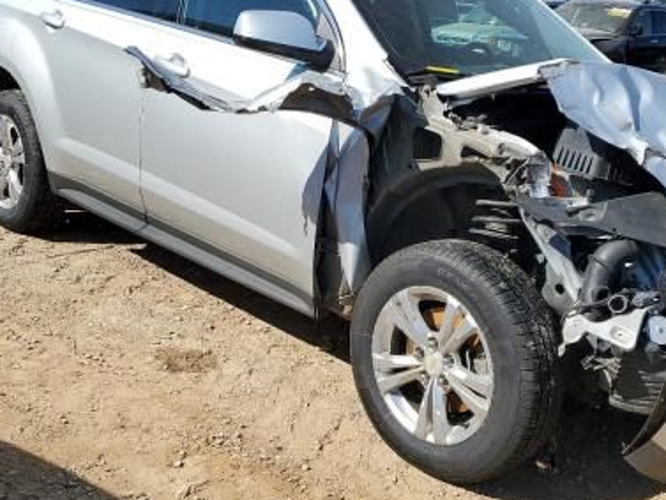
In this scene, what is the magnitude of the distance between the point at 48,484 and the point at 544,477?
174cm

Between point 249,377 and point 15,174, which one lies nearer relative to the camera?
point 249,377

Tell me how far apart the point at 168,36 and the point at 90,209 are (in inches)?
43.9

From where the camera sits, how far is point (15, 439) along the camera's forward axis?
338cm

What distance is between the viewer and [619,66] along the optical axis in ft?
10.8

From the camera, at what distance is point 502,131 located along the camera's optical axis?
3205mm

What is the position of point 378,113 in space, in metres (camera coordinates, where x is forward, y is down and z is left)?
(3.37, -0.49, -0.17)

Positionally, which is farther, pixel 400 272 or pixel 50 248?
pixel 50 248

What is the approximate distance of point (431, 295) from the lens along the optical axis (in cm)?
318

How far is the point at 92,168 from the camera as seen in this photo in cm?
464

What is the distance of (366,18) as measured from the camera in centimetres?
365

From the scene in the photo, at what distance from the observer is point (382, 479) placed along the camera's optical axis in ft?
11.0

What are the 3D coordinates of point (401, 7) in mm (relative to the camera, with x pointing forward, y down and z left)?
(3863, -1005, -287)

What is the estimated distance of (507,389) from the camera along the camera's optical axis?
2944 millimetres

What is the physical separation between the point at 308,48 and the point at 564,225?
1.20m

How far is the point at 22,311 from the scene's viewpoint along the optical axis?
446cm

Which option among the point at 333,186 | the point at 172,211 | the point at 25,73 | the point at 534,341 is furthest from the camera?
the point at 25,73

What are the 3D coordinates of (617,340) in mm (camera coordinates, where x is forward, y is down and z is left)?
(2733, 267, -844)

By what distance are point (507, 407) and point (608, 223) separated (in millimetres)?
662

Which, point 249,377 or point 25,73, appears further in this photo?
point 25,73

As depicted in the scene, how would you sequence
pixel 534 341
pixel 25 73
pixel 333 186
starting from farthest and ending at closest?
pixel 25 73
pixel 333 186
pixel 534 341

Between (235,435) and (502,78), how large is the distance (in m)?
1.65

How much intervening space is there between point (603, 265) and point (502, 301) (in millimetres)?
332
